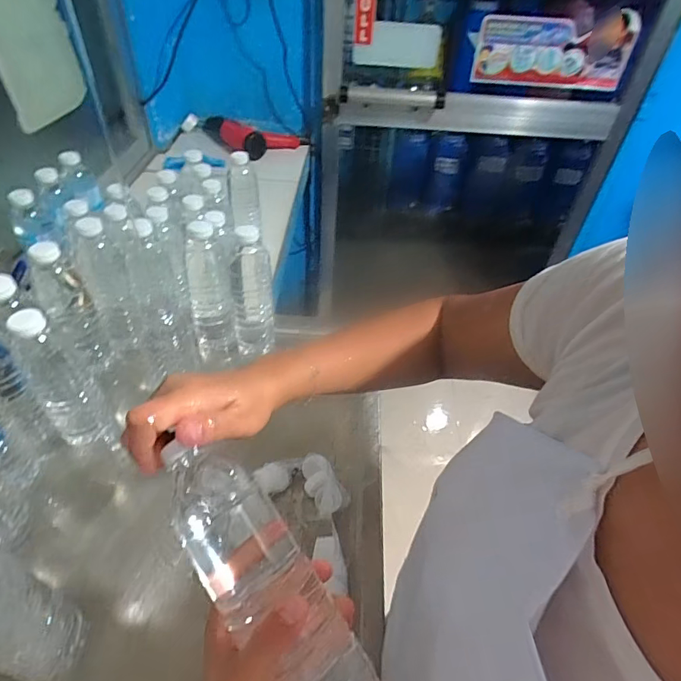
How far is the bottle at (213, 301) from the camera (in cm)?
65.8
